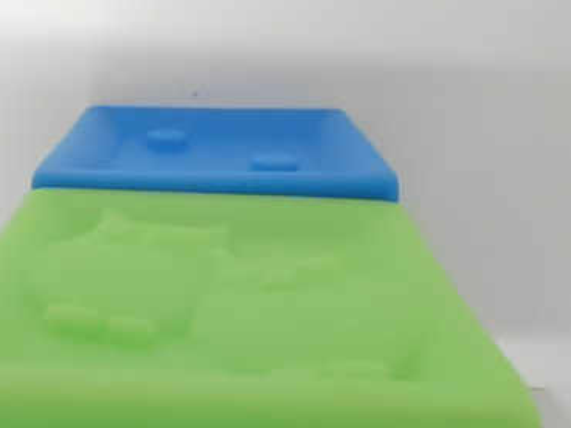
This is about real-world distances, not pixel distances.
Euclidean the spot at column 70, row 93–the spot at column 261, row 358 ... 3.8 inches
Euclidean the spot at column 374, row 309–the spot at column 244, row 289 ... 0.6 inches
Euclidean the spot at column 267, row 143–the spot at column 241, row 309 ... 2.4 inches
the spot at column 244, row 289 depth value ... 3.5 inches
